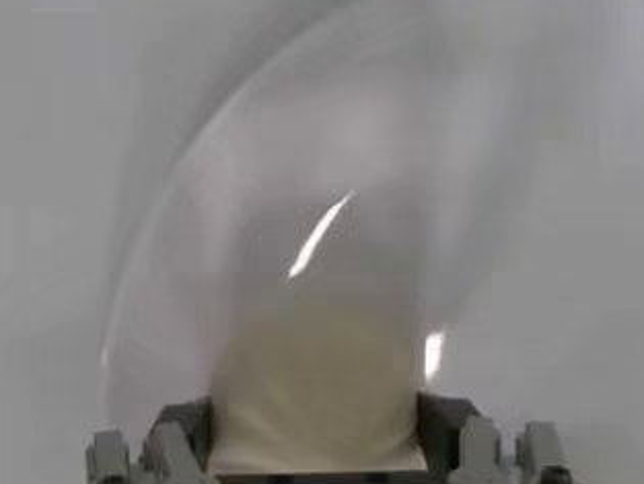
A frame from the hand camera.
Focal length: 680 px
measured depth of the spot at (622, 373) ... 246 millimeters
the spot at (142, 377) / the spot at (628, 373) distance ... 173 millimeters
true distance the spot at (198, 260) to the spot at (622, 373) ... 156 millimeters
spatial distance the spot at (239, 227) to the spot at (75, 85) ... 86 millimeters
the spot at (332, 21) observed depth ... 229 millimeters
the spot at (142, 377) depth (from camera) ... 233 millimeters
